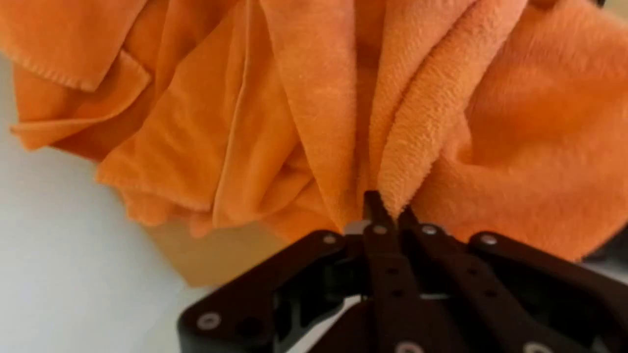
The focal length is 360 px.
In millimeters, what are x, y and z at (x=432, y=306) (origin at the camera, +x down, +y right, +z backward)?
(32, 29, -91)

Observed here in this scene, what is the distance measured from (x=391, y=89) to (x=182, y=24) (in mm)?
218

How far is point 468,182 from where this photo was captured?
150mm

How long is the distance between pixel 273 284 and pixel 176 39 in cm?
26.7

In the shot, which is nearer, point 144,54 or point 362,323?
point 362,323

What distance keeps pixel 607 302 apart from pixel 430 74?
0.309 ft

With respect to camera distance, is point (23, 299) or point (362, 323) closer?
point (362, 323)

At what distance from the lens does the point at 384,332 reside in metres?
0.073

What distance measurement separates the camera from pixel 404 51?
14.5 centimetres

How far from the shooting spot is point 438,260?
0.106 metres

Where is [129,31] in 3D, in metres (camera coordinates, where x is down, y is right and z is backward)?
(-0.133, -0.168, -0.325)

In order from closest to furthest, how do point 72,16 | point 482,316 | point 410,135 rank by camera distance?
point 482,316 → point 410,135 → point 72,16

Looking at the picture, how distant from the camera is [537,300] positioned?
10.6cm

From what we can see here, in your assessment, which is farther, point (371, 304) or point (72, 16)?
point (72, 16)

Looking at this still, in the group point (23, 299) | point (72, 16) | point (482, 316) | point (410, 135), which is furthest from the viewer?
point (23, 299)

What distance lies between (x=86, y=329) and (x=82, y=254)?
9.4cm

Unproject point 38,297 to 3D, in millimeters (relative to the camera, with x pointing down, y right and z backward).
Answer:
(140, -325, -421)

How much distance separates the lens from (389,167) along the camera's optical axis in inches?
5.88

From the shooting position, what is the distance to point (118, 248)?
0.506 meters

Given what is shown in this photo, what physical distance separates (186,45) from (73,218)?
0.312 m

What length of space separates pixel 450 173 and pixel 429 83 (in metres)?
0.039

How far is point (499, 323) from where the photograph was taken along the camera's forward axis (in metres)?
0.076

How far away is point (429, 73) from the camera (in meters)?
0.144
